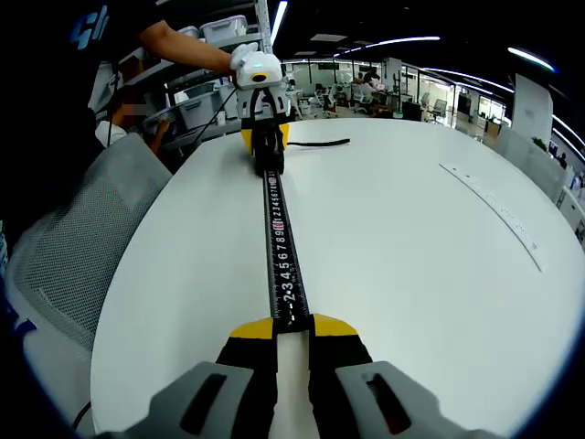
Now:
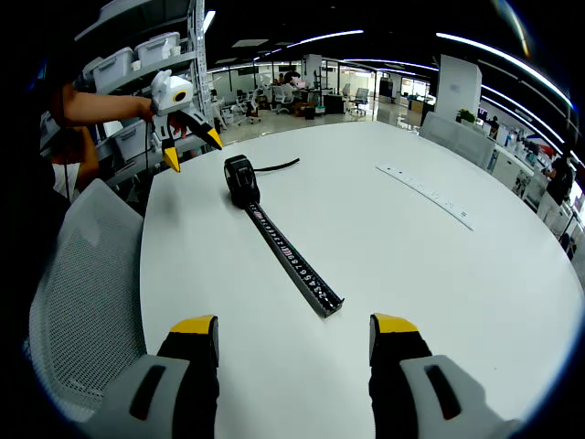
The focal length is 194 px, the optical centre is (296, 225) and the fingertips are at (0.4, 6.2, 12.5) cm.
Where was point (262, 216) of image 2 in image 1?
[276, 183]
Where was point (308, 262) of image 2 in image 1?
[297, 246]
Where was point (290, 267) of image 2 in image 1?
[269, 244]
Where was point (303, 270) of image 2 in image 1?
[285, 254]
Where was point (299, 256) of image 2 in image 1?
[289, 235]
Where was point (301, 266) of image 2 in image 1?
[284, 248]
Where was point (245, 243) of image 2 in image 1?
[249, 213]
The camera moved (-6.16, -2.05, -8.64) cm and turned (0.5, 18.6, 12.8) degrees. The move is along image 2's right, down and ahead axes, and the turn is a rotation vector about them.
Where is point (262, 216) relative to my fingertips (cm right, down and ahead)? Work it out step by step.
Same point in image 1: (276, 183)
Lens distortion: small
Without the rotation = (276, 183) rotated by (-0.5, -18.6, -12.8) degrees = (198, 194)
Disparity in x = 198 - 262 = -64 px
Pixels from centre = 198 - 296 = -98 px
Depth = (focal length * move right - pixels from centre * move ahead) / disparity = (194 * (-6.16) - (-98) * (-8.64)) / (-64) = (-1195.04 - 846.72) / (-64) = -2041.76 / (-64) = 31.9 cm
Right of the camera = (x - centre x) * depth / focal length = (262 - 296) * 31.9 / 194 = -5.6 cm
Down from the camera = (y - centre y) * depth / focal length = (216 - 225) * 31.9 / 194 = -1.5 cm
From the fingertips = (right, down, depth) - fingertips = (-5.6, -1.5, 31.9) - (0.4, 6.2, 12.5) = (-6.0, -7.7, 19.4) cm
Is that point where the fingertips would close? no
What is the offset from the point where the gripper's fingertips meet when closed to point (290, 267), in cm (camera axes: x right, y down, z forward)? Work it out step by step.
Same point in image 1: (269, 244)
Lens distortion: small
Without the rotation = (269, 244) rotated by (-0.5, -18.6, -12.8) degrees = (206, 261)
Disparity in x = 206 - 290 = -84 px
Pixels from centre = 206 - 296 = -90 px
Depth = (focal length * move right - pixels from centre * move ahead) / disparity = (194 * (-6.16) - (-90) * (-8.64)) / (-84) = (-1195.04 - 777.6) / (-84) = -1972.64 / (-84) = 23.5 cm
Right of the camera = (x - centre x) * depth / focal length = (290 - 296) * 23.5 / 194 = -0.7 cm
Down from the camera = (y - centre y) * depth / focal length = (267 - 225) * 23.5 / 194 = 5.1 cm
From the fingertips = (right, down, depth) - fingertips = (-0.7, 5.1, 23.5) - (0.4, 6.2, 12.5) = (-1.1, -1.1, 11.0) cm
Is that point where the fingertips would close? no
